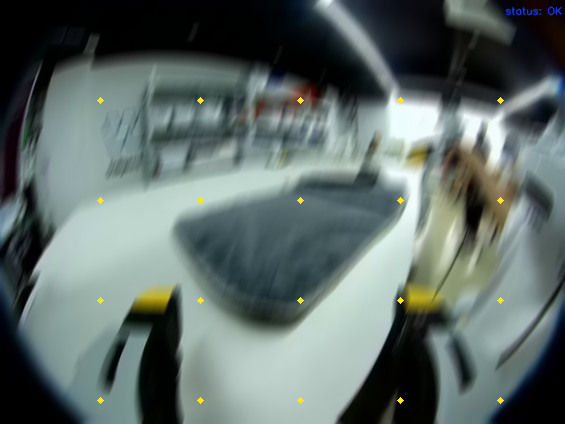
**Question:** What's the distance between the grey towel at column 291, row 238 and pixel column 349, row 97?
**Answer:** 633cm

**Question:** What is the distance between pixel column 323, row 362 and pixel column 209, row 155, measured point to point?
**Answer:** 268cm

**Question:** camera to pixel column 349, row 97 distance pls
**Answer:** 499cm

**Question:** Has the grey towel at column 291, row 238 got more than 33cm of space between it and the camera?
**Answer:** No

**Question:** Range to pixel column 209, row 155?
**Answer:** 238cm

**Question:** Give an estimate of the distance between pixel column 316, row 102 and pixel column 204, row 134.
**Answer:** 352cm

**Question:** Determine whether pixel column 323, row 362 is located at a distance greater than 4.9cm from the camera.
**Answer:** Yes

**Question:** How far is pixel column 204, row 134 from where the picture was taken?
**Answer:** 263cm

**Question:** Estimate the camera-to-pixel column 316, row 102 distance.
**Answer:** 466cm

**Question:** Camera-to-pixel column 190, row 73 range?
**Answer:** 209cm

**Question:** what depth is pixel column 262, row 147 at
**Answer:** 261cm

